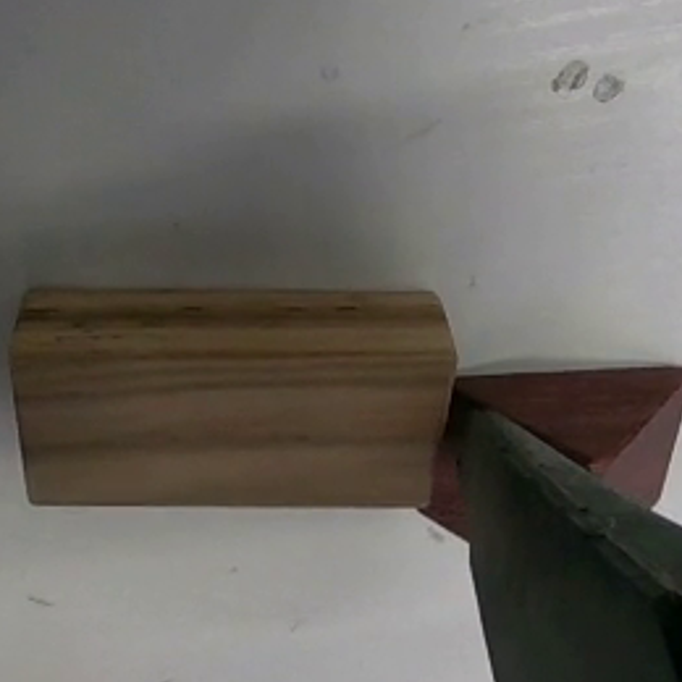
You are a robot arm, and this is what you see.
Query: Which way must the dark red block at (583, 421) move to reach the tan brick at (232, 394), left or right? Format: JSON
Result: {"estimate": "left"}
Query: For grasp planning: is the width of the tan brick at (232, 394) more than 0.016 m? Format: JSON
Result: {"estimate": true}
